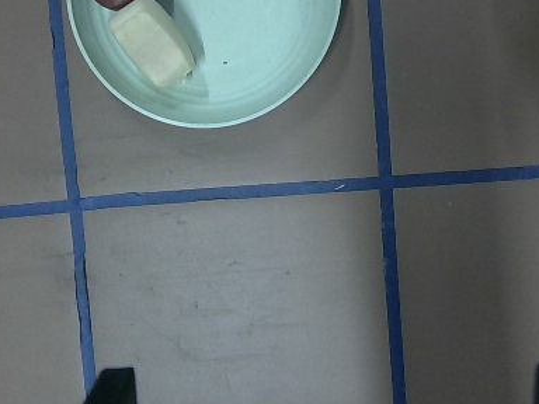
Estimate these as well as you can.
* **the buns from gripper fingertips:** 34 centimetres
